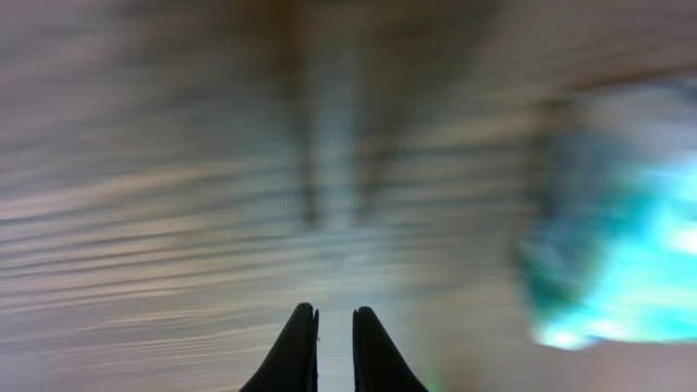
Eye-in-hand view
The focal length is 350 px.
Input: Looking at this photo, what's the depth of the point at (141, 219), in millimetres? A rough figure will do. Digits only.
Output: 99
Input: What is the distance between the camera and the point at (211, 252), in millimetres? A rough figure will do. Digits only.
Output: 111
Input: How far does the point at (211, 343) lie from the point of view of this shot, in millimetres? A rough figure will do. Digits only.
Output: 163
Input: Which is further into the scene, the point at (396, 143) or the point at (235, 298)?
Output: point at (235, 298)
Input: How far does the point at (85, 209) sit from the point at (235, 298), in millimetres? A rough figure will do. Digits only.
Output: 59
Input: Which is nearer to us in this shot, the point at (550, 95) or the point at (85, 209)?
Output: point at (550, 95)
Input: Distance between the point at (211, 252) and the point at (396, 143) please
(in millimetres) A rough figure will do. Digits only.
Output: 68
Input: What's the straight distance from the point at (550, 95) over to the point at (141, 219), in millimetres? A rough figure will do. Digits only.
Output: 107
